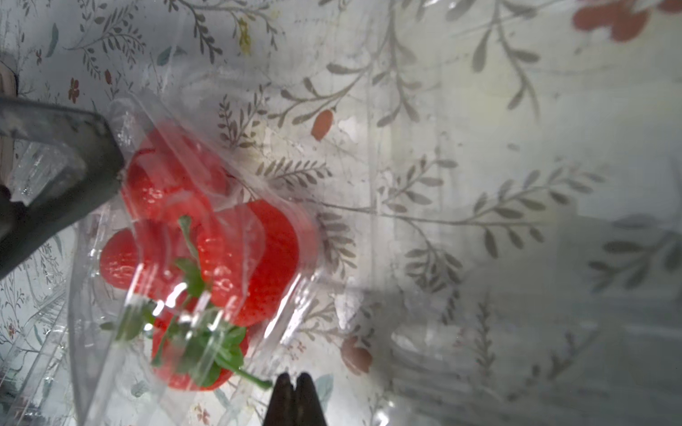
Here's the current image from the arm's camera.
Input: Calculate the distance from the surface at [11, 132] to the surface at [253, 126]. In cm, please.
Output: 7.7 cm.
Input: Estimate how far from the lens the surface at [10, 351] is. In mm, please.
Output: 271 mm.
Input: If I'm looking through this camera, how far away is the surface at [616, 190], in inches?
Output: 3.2 in.
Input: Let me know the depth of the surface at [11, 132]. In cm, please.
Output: 6.7 cm.
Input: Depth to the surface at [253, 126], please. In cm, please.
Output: 12.6 cm.
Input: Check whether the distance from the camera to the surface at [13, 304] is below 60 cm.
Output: Yes.
